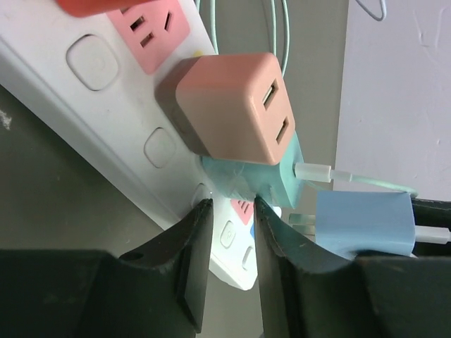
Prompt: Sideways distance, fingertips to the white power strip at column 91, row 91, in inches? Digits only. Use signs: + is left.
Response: 1.8

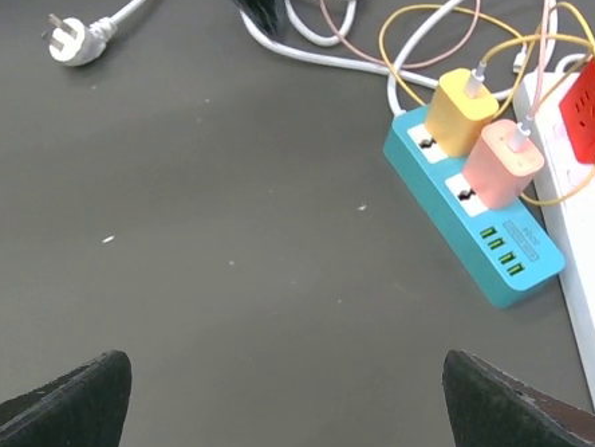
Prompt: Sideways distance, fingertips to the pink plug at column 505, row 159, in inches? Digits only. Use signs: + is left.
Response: -5.4

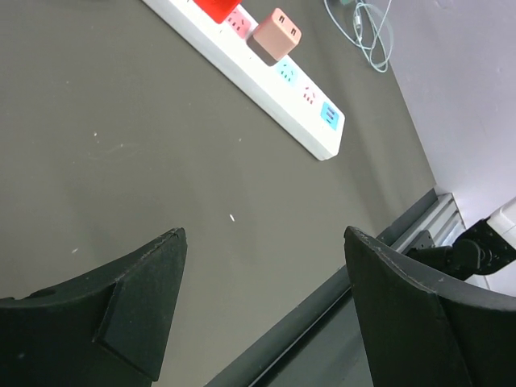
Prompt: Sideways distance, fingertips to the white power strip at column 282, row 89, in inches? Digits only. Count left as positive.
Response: -0.8

